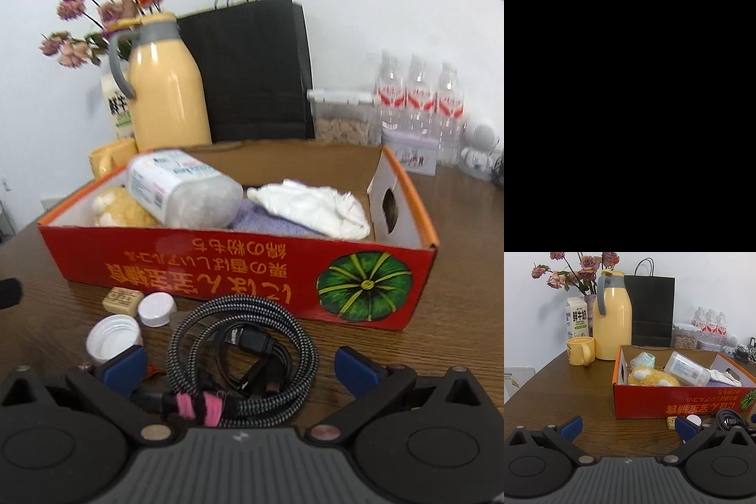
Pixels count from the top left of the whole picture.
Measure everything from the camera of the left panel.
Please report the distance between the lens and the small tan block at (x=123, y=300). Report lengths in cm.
21 centimetres, roughly.
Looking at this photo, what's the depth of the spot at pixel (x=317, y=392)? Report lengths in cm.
Close to 15 centimetres.
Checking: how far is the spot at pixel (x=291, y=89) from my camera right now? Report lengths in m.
About 0.46 metres.
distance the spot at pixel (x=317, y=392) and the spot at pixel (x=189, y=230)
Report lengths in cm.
Approximately 12 centimetres.
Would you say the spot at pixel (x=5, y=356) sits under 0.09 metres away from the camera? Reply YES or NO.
NO
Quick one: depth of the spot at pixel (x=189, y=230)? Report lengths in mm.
The spot at pixel (x=189, y=230) sits about 172 millimetres away.
